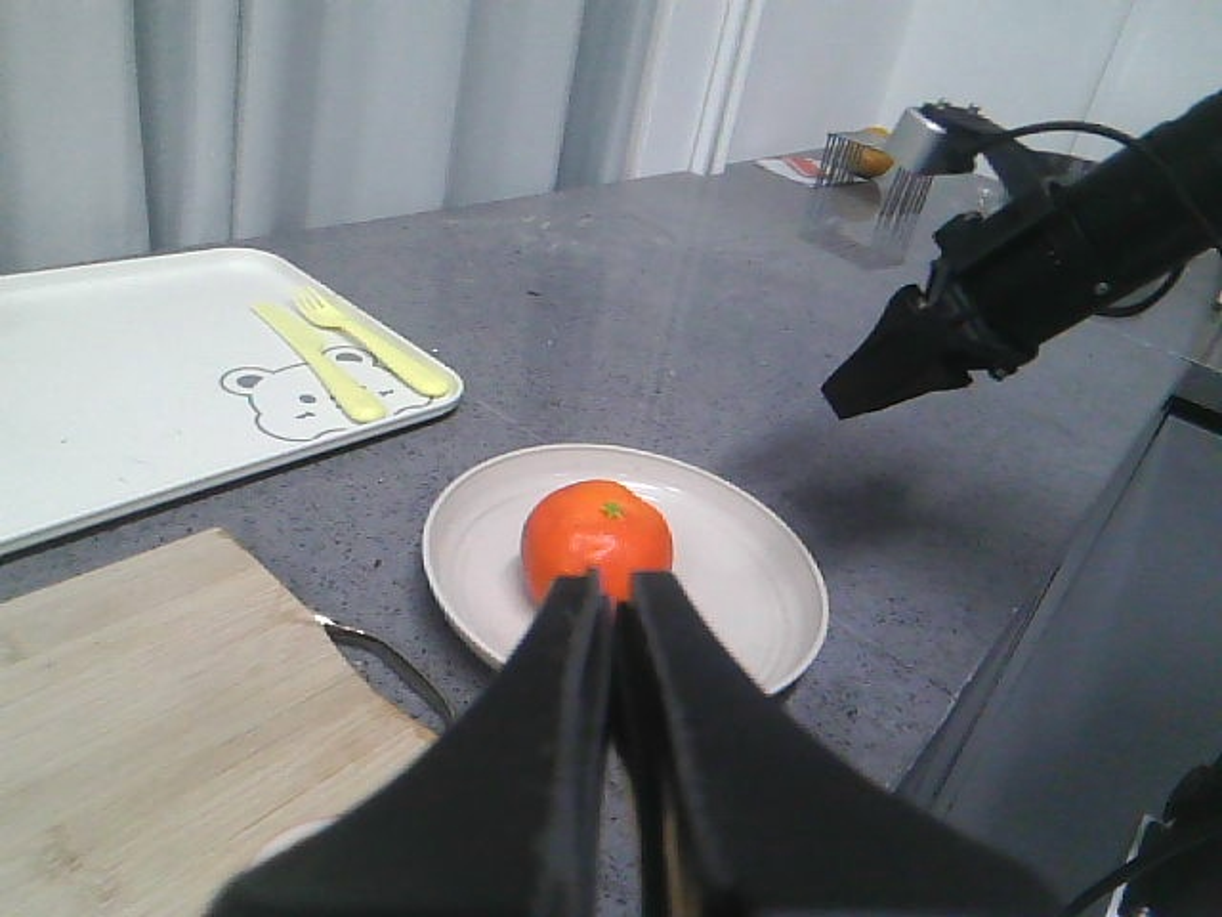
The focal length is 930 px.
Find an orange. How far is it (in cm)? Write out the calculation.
Location: (587, 526)
Opposite edges: (521, 544), (670, 537)
Apparent size = √((670 − 521)² + (544 − 537)²) = 149 px
True size ≈ 6.9 cm
Depth = focal length × true size ÷ apparent size = 930 × 6.9 ÷ 149 = 43.1 cm
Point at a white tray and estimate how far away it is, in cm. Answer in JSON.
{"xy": [149, 390], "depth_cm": 54.4}
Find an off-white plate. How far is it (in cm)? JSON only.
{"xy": [753, 581], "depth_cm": 49.1}
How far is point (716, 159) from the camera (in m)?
1.257
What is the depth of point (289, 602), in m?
0.401
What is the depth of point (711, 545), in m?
0.515
